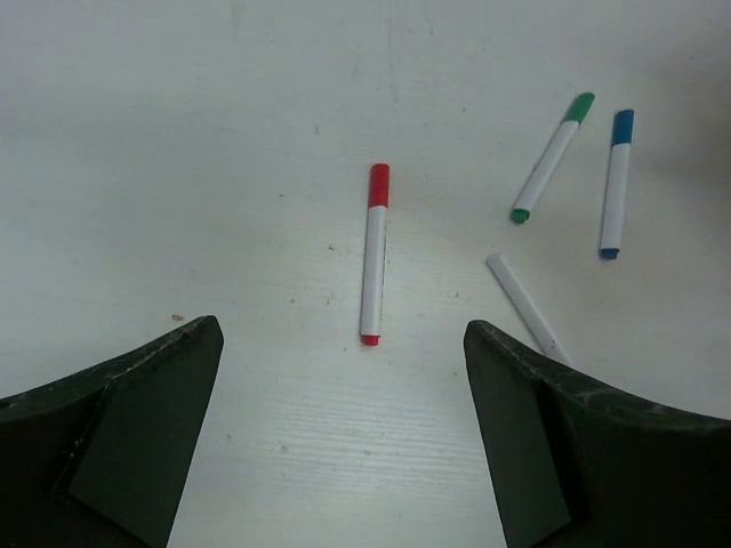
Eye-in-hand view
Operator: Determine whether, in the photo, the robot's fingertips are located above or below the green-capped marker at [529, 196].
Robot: The robot's fingertips appear below the green-capped marker at [529, 196] in the photo.
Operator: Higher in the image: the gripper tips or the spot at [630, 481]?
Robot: In the image, the gripper tips appear higher than the spot at [630, 481].
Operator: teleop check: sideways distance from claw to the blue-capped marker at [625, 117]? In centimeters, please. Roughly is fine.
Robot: The left/right gap between the gripper fingers and the blue-capped marker at [625, 117] measures 22cm to the right.
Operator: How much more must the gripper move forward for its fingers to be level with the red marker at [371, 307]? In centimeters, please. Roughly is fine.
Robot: For the fingertips to be even with the red marker at [371, 307], the arm must advance 9cm.
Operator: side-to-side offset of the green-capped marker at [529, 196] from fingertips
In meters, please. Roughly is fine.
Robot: The side-to-side move that centers the gripper on the green-capped marker at [529, 196] is 0.13m to the right.
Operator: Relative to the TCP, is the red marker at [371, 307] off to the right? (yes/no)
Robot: yes
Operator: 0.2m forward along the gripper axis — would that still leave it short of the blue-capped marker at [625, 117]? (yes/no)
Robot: yes
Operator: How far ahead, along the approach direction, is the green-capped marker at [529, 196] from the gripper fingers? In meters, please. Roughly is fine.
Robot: The green-capped marker at [529, 196] lies ahead of the gripper tips, along the gripper axis, by 0.18m.
